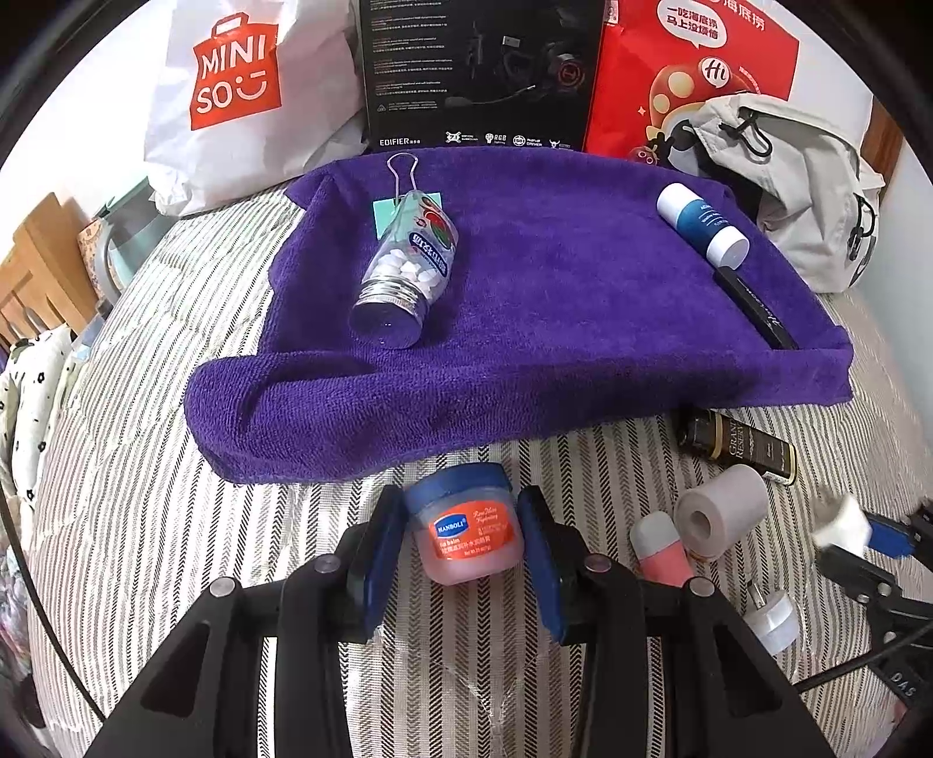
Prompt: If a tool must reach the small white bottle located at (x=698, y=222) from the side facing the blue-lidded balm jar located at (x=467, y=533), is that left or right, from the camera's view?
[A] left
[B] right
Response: A

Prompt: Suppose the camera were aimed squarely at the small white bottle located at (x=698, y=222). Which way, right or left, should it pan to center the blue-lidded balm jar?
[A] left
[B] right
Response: A

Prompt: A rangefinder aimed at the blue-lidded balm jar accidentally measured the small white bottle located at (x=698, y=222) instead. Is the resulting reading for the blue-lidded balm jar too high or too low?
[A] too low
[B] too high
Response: B

